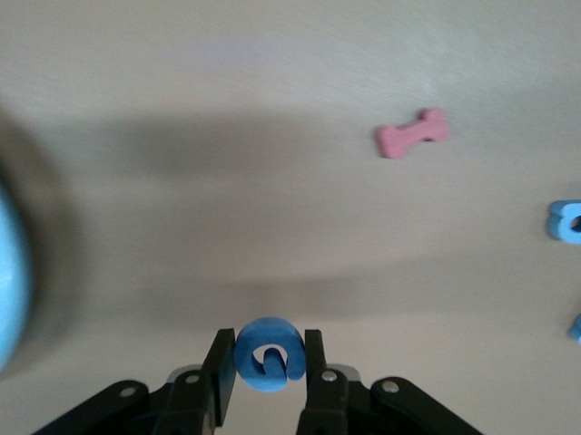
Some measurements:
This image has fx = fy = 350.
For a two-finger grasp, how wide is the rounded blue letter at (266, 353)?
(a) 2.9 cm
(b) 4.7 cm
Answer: (a) 2.9 cm
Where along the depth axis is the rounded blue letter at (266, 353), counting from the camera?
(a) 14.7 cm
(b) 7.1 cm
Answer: (a) 14.7 cm
